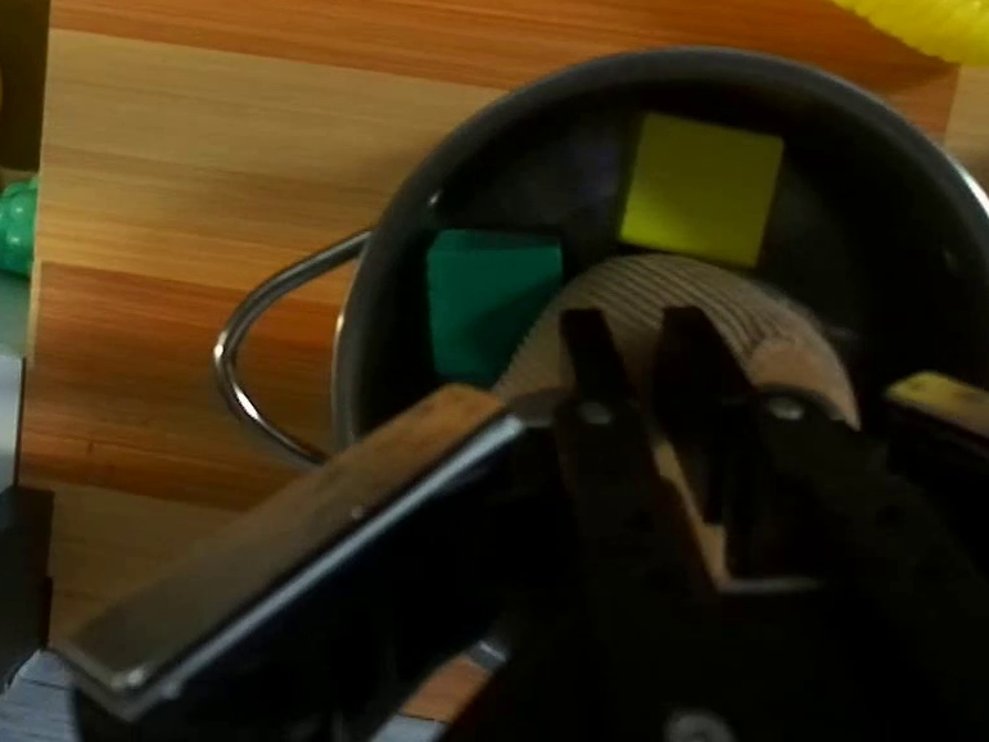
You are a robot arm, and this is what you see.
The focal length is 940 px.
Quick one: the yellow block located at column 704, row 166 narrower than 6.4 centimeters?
Yes

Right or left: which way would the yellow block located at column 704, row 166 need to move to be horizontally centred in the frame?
Left

